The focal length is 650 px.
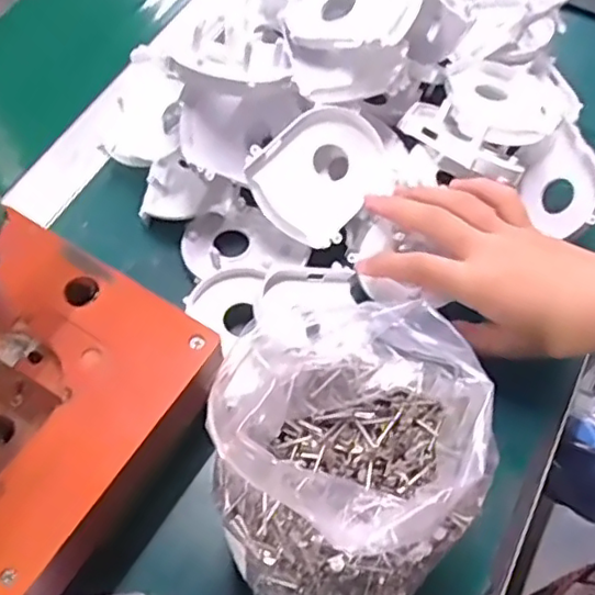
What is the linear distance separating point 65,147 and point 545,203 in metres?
0.341

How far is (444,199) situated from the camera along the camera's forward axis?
0.380m

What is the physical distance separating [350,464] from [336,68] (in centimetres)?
24.3

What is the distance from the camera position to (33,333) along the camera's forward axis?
32.7cm

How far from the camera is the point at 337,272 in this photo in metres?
0.402

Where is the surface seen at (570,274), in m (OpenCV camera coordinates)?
(0.143, -0.012, 0.343)

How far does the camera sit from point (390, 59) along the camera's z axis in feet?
1.315

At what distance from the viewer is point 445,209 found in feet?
1.235

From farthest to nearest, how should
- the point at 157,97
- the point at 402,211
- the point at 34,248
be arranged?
the point at 157,97 > the point at 402,211 > the point at 34,248

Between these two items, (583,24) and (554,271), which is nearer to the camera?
(554,271)

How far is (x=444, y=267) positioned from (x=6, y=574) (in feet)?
0.857

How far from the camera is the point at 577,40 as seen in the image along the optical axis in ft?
1.793

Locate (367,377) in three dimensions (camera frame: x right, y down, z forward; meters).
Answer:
(0.032, 0.037, 0.301)

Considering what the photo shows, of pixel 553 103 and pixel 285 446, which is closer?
pixel 285 446

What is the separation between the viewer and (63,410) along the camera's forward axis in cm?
31.2

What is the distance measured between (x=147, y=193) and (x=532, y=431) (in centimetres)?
28.6

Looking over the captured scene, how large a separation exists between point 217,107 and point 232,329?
13.0 centimetres

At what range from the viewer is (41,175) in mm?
483

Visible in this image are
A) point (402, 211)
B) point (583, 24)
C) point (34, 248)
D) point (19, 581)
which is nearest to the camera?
point (19, 581)

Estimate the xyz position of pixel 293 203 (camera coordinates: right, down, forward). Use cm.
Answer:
(-0.2, -5.7, 39.9)

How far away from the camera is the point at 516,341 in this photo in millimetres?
355

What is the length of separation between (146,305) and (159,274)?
0.092m

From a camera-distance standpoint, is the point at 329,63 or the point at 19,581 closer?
the point at 19,581
